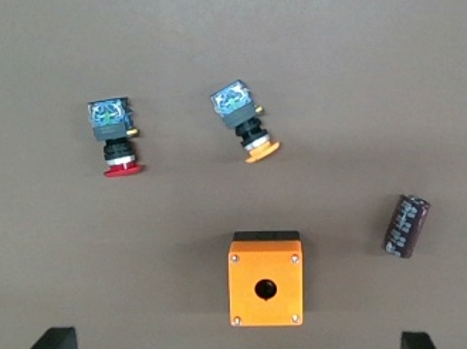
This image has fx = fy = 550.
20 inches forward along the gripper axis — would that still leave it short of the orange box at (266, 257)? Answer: No
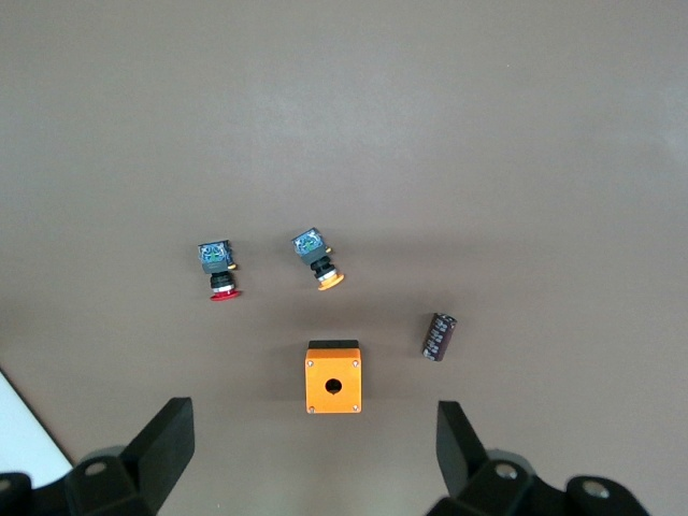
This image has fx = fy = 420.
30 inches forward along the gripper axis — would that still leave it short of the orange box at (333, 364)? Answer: No
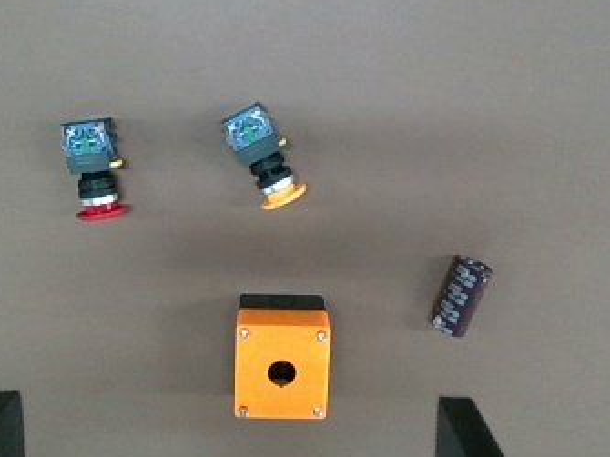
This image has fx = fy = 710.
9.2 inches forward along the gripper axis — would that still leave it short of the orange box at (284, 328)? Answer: Yes
